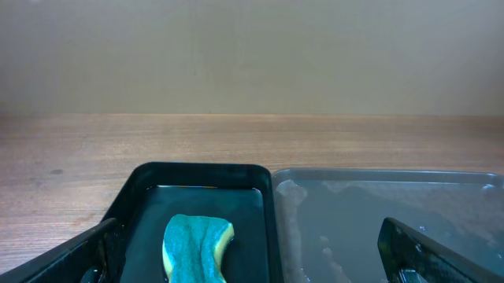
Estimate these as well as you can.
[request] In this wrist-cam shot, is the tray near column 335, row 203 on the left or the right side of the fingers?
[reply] right
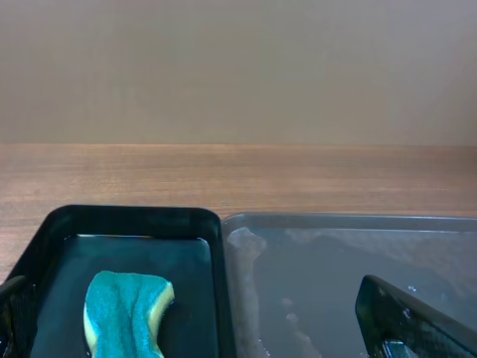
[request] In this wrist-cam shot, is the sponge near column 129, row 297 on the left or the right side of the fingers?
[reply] left
